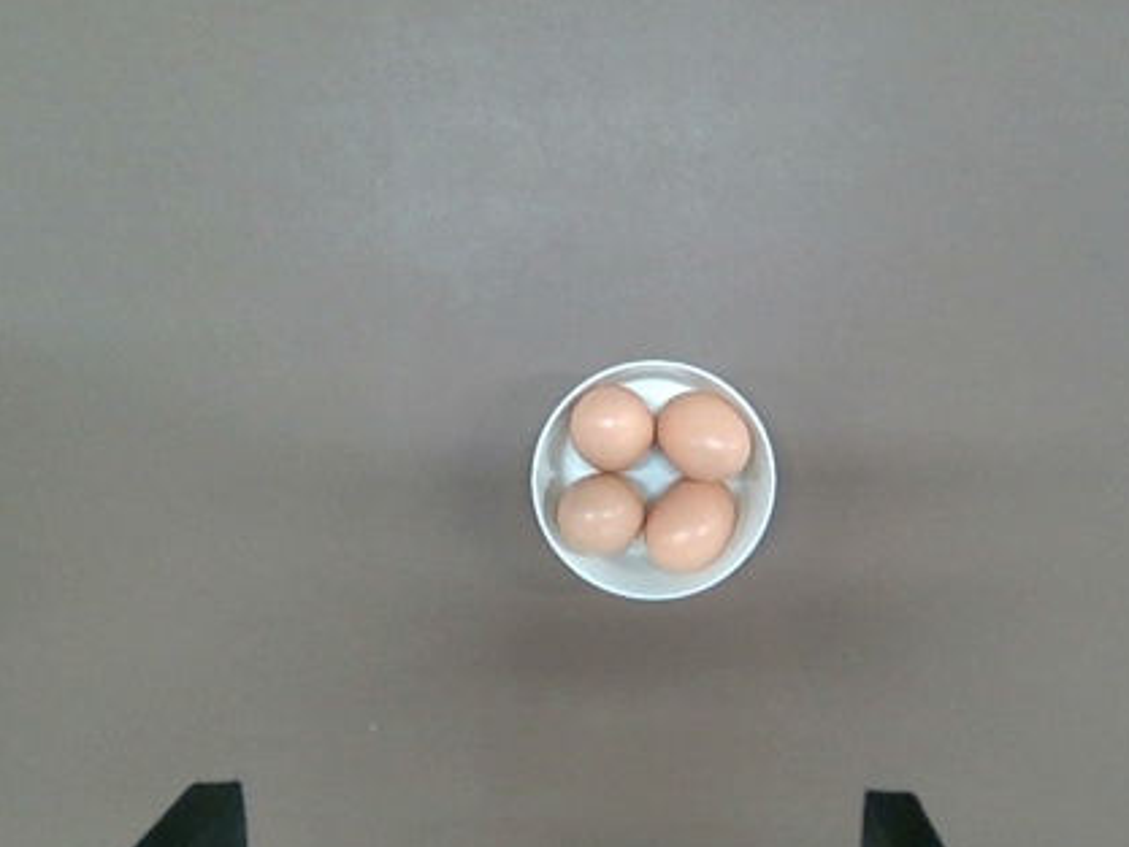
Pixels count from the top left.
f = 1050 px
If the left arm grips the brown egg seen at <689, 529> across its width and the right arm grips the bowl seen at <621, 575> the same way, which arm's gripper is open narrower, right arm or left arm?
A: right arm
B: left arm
B: left arm

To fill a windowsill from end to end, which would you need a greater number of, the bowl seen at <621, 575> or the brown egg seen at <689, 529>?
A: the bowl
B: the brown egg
B: the brown egg

